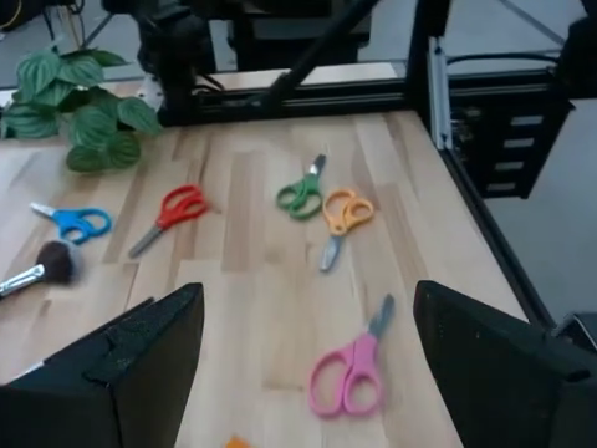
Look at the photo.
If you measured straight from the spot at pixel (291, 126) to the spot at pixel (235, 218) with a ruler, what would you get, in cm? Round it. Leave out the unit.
21
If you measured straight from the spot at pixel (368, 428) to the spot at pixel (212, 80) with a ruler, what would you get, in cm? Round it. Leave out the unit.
54
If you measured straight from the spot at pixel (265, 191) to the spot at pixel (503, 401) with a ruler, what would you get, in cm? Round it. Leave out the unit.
44
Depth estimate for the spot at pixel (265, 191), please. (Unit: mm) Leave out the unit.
500
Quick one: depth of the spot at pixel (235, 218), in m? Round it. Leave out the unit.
0.47
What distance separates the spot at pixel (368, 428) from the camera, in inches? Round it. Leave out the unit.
12
